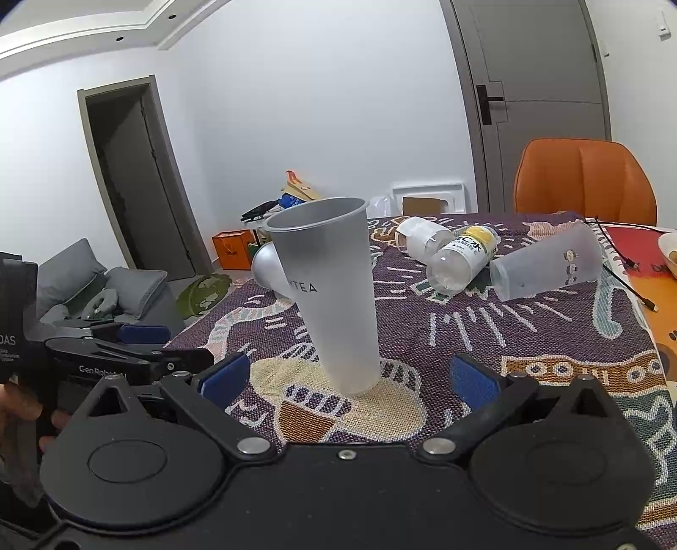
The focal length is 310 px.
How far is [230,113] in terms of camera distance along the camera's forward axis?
2.136 metres

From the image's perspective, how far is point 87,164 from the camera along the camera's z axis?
5.488ft

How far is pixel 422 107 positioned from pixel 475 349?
5.654 ft

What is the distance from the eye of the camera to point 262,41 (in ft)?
5.686

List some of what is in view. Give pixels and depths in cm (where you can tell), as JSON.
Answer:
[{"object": "yellow-capped bottle", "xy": [463, 258], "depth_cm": 39.3}, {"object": "white-labelled bottle", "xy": [419, 233], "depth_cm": 49.2}, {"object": "orange chair", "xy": [584, 178], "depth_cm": 70.0}, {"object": "clear cup", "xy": [550, 267]}]

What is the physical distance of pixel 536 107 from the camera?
130.4cm

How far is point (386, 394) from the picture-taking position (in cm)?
29.6

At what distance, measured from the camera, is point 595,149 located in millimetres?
666

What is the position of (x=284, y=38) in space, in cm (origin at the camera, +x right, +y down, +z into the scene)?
(-43.3, -166.9, 167.6)

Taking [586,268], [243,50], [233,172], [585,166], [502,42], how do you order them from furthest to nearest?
[233,172] → [243,50] → [502,42] → [585,166] → [586,268]

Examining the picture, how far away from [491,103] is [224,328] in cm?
172.5

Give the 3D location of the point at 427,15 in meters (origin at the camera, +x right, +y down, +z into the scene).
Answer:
(0.463, -1.521, 1.287)

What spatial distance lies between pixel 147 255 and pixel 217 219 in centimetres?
99.5

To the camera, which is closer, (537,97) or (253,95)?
(537,97)

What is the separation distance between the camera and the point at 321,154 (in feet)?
6.667

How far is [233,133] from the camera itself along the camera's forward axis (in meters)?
2.220

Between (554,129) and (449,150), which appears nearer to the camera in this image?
(554,129)

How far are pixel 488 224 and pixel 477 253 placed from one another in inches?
9.73
